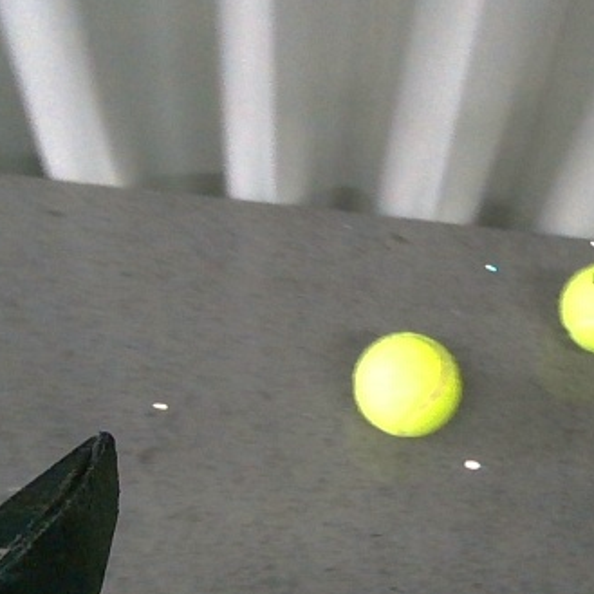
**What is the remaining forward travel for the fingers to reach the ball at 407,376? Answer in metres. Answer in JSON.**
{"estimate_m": 0.277}

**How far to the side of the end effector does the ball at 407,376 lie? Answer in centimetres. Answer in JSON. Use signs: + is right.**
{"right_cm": 3.1}

